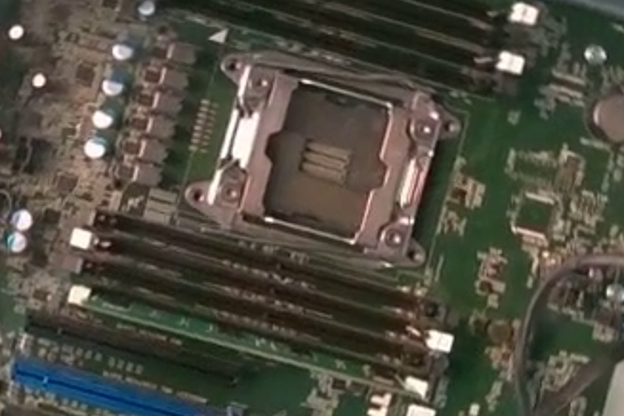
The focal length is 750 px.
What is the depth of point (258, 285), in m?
0.310
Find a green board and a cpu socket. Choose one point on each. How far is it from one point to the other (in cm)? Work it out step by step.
Green board: pixel (525, 193), depth: about 31.6 cm
Cpu socket: pixel (327, 155), depth: about 31.3 cm
Difference across the image: about 8.6 cm
Depth difference = 31.6 - 31.3 = 0.3 cm
Distance = sqrt(difference across the image^2 + depth difference^2) = sqrt(8.6^2 + 0.3^2) = 8.6 cm
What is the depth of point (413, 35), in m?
0.312
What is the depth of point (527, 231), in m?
0.316
